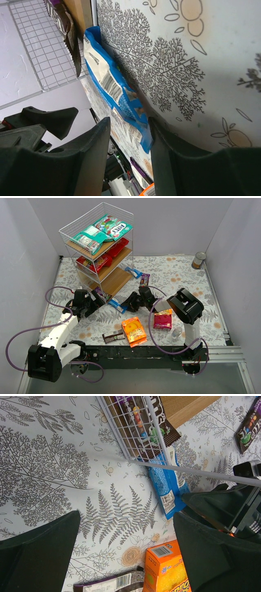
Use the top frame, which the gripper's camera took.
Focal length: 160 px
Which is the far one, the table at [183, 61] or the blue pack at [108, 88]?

The blue pack, I'd say.

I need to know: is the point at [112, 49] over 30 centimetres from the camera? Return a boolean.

False

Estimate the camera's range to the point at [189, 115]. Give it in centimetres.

Its depth is about 9.5 centimetres.

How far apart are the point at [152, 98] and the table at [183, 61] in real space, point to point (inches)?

Straight line: 2.1 inches.

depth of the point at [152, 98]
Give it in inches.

Looks like 5.1 inches.

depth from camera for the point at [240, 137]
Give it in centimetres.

Roughly 7.0 centimetres.

